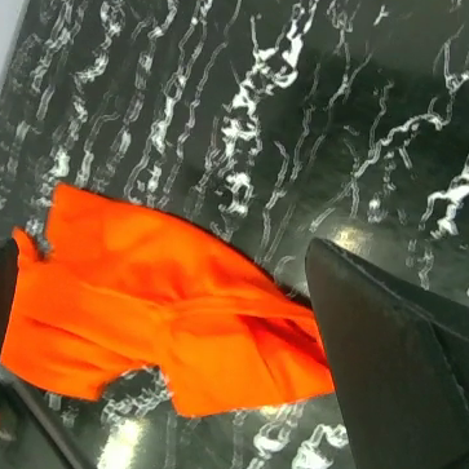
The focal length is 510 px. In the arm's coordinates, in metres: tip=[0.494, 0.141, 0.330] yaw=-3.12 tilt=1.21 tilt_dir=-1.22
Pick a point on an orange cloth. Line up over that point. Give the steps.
Orange cloth: pixel (137, 290)
Going straight down, the gripper lands at: (434, 273)
Gap right in the picture ≈ -0.288 m
Gap up in the picture ≈ -0.010 m
Picture right, in the arm's axes = (cos(yaw), sin(yaw)) = (cos(-3.12), sin(-3.12)) = (-1.000, -0.022)
Picture up, in the arm's axes = (-sin(yaw), cos(yaw)) = (0.022, -1.000)
Move = gap right × picture right + gap up × picture up = -0.288 × (-1.000, -0.022) + (-0.010) × (0.022, -1.000) = (0.288, 0.016) m
Goal = tip + move = (0.494, 0.141) + (0.288, 0.016) = (0.782, 0.157) m
Length of the move = √(0.288² + 0.016²) = 0.288 m
Lined up to begin with (within 0.02 m)? 0.288 ≥ 0.02, so no
